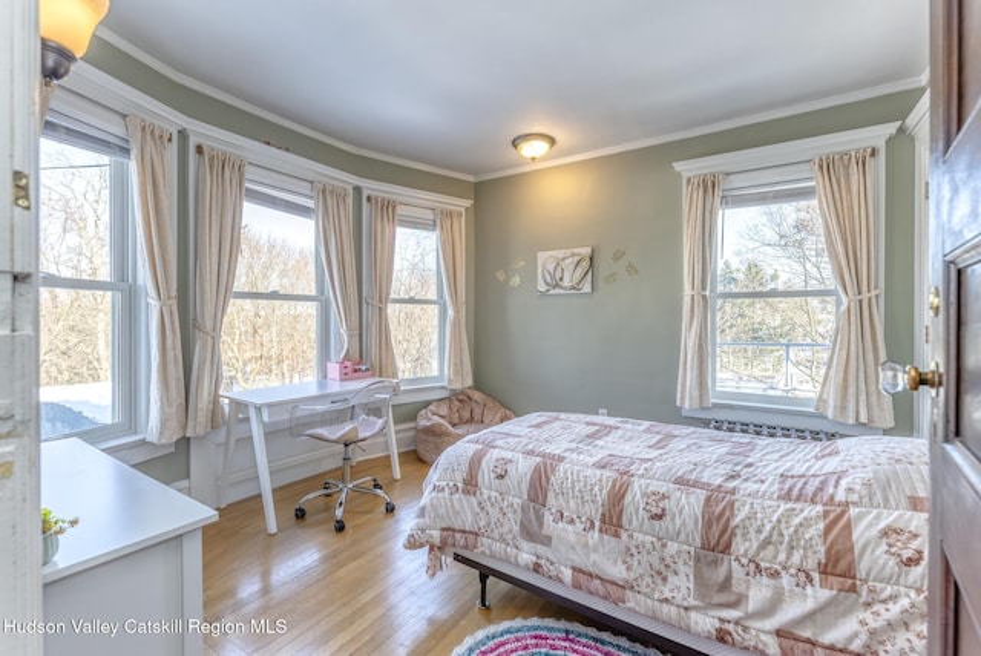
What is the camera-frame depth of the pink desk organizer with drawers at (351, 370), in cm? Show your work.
Opposite edges: (326, 370), (370, 370)
True span across the line of sight ≈ 34.5 cm
Apparent span = 370 − 326 = 44 px
Focal length ≈ 450 px
Distance from the camera = focal length × true span ÷ apparent span = 450 × 34.5 ÷ 44 = 352.8 cm
